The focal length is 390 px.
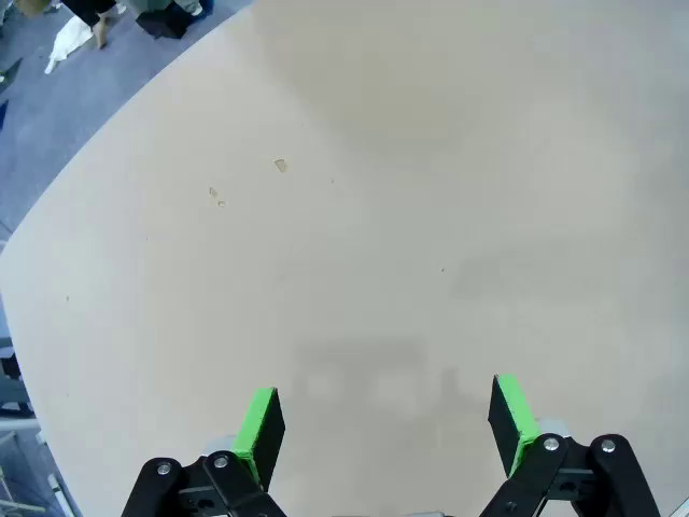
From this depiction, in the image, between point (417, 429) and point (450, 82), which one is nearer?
point (417, 429)

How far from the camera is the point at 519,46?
253 mm

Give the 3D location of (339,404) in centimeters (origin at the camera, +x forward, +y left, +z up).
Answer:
(24.1, 0.2, -9.1)

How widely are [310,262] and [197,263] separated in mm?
90

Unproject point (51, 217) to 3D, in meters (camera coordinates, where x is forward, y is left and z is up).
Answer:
(0.335, 0.315, 0.050)

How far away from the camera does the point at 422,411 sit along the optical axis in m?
0.23

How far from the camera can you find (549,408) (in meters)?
0.21

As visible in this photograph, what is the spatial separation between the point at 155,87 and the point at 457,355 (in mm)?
357

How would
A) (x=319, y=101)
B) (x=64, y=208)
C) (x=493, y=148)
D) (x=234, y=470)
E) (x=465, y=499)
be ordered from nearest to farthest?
1. (x=234, y=470)
2. (x=465, y=499)
3. (x=493, y=148)
4. (x=319, y=101)
5. (x=64, y=208)

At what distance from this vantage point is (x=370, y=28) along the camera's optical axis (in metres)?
0.28

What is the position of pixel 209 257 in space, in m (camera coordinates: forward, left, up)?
(0.280, 0.099, 0.004)

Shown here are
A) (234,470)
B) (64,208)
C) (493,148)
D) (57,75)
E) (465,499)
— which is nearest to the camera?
(234,470)

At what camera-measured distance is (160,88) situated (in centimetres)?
32.4

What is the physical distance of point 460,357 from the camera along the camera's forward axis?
230 mm

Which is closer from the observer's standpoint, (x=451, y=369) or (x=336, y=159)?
(x=451, y=369)

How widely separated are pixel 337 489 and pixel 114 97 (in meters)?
1.94

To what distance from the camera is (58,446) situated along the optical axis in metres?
0.29

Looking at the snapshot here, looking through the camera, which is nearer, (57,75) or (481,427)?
(481,427)

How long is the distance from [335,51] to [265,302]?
0.678ft

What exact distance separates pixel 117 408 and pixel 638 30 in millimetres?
573

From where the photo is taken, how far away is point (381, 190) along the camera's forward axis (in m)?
0.26

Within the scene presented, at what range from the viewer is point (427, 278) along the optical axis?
242 millimetres

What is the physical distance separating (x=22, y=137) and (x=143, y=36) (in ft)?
3.37
